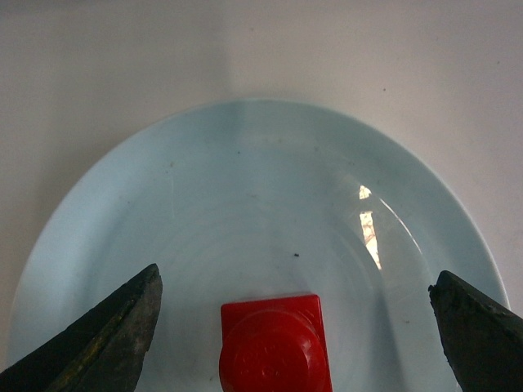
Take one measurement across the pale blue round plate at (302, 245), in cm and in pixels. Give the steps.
Real size ≈ 17.7 cm
Endpoints: (35, 245), (485, 245)
Size in pixels = 485 - 35 = 450 px
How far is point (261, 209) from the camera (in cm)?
14.3
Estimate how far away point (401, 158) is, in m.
0.134
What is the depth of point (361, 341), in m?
0.126
